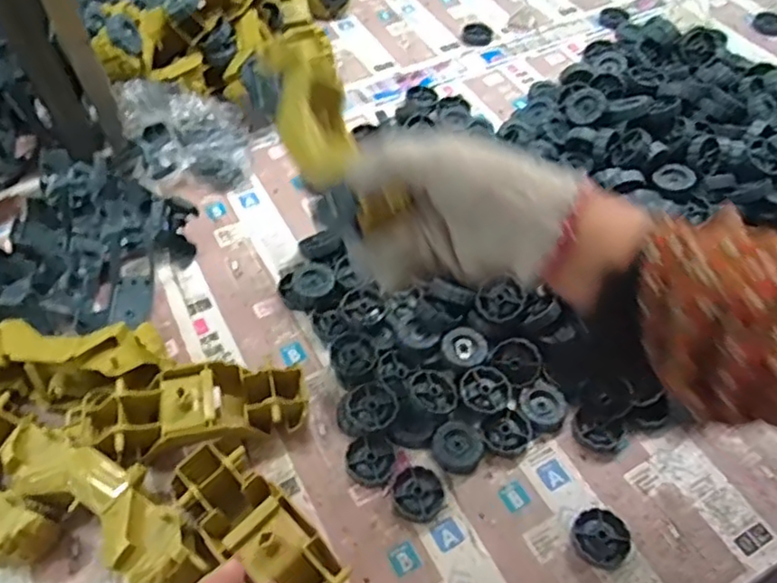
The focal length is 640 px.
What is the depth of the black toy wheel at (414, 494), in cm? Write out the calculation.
Edge pixels: (418, 465), (418, 524)
Real span ≈ 4.3 cm
Apparent span = 524 - 465 = 59 px
Distance from the camera = focal length * real span / apparent span = 640 * 4.3 / 59 = 46.6 cm
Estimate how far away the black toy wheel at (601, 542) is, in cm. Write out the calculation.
Edge pixels: (601, 508), (601, 569)
Real span ≈ 4.4 cm
Apparent span = 569 - 508 = 61 px
Distance from the camera = focal length * real span / apparent span = 640 * 4.4 / 61 = 46.2 cm
